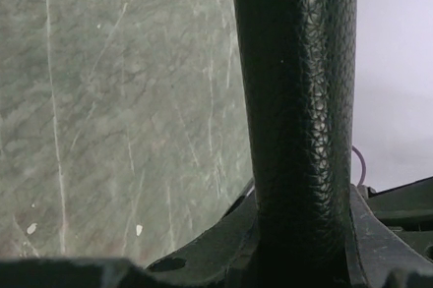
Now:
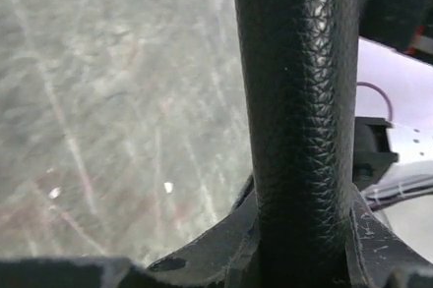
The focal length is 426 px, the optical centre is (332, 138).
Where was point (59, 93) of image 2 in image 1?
[62, 129]
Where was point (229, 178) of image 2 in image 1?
[197, 224]
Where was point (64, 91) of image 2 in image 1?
[67, 127]
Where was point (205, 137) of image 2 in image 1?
[185, 181]
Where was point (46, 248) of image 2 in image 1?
hidden
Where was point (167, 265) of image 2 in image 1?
on the gripper
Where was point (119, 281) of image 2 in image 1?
on the gripper
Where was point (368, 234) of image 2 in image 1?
on the gripper
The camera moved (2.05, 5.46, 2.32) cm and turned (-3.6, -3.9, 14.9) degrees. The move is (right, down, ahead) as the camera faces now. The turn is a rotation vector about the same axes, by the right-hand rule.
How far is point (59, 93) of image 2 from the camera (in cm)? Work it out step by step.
Same point in image 1: (62, 129)
Lens distortion: small
Corrected for the turn = (62, 129) rotated by (3.6, 3.9, -14.9) degrees = (104, 167)
Parallax in y = 167 - 93 = 74 px
Pixels from centre = 167 - 138 = 29 px
Depth = (focal length × move down - pixels from centre × move ahead) / parallax = (426 × 5.46 - 29 × 2.32) / 74 = (2325.96 - 67.28) / 74 = 2258.68 / 74 = 30.5 cm
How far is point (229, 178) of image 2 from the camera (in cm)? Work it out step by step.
Same point in image 1: (197, 224)
Lens distortion: small
Corrected for the turn = (197, 224) rotated by (3.6, 3.9, -14.9) degrees = (252, 223)
Parallax in y = 223 - 178 = 45 px
Pixels from centre = 223 - 138 = 85 px
Depth = (focal length × move down - pixels from centre × move ahead) / parallax = (426 × 5.46 - 85 × 2.32) / 45 = (2325.96 - 197.2) / 45 = 2128.76 / 45 = 47.3 cm
